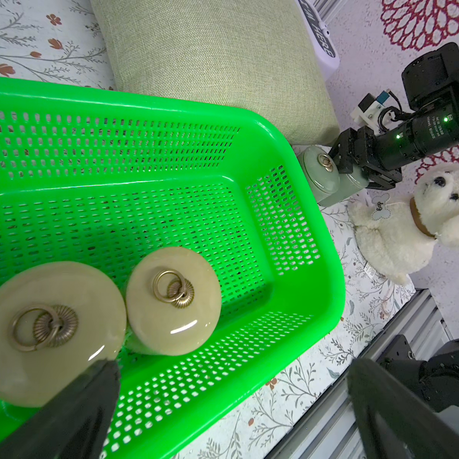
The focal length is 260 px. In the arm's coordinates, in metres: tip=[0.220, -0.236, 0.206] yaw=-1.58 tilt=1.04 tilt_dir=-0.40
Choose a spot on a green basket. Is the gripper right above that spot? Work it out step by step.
Green basket: at (129, 100)
Going straight down, the gripper lands at: (128, 365)
Error right in the picture ≈ -0.055 m
Error up in the picture ≈ 0.205 m
Picture right, in the arm's axes = (cos(yaw), sin(yaw)) = (cos(-1.58), sin(-1.58)) = (-0.009, -1.000)
Picture up, in the arm's axes = (-sin(yaw), cos(yaw)) = (1.000, -0.009)
Move = error right × picture right + error up × picture up = -0.055 × (-0.009, -1.000) + 0.205 × (1.000, -0.009) = (0.205, 0.053) m
Target = tip + move = (0.220, -0.236) + (0.205, 0.053) = (0.425, -0.183) m
Length of the move = √(0.205² + 0.053²) = 0.212 m
Lined up (within 0.02 m)? 0.212 ≥ 0.02, so no
